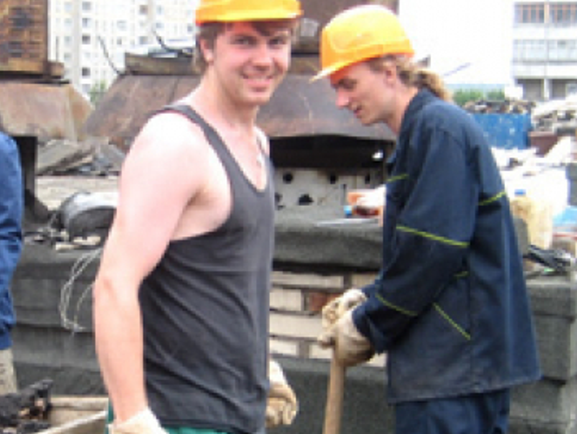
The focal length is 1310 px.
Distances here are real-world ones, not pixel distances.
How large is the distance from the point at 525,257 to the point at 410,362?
1757mm

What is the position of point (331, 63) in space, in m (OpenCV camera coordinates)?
(0.12, -0.45, 3.90)

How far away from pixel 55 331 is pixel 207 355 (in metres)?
3.70

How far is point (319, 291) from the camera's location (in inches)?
211

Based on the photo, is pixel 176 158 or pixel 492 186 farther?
pixel 492 186

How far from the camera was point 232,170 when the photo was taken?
10.4 ft

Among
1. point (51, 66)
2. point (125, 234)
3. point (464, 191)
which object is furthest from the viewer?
point (51, 66)

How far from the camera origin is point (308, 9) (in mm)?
7389

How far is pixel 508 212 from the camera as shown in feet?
12.7

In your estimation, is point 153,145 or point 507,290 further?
point 507,290

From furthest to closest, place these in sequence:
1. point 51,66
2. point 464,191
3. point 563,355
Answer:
point 51,66
point 563,355
point 464,191

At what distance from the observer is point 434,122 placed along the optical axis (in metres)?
3.78

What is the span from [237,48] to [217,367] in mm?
767

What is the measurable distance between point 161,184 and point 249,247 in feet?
1.03

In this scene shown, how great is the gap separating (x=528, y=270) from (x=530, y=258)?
0.10 metres

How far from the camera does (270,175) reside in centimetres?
348

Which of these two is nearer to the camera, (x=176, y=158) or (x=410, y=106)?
(x=176, y=158)

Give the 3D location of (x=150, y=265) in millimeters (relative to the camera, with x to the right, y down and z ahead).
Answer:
(-317, 111, 3008)

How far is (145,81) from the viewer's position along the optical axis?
7.34 metres

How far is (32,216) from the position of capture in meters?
7.92

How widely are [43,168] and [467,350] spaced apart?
1336 centimetres

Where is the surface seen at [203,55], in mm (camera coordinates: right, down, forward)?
(-212, -399, 3274)

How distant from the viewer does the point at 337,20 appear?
389cm
